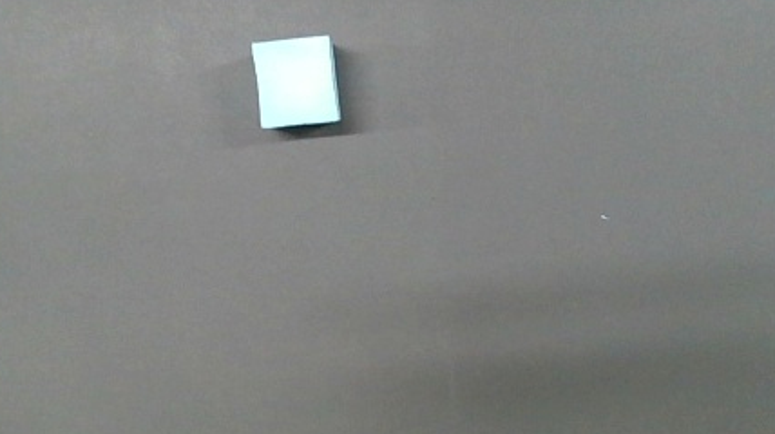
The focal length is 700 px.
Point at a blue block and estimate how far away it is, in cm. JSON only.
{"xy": [296, 67], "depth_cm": 51.5}
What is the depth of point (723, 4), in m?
0.554
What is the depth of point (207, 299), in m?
0.598
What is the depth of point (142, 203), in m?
0.584
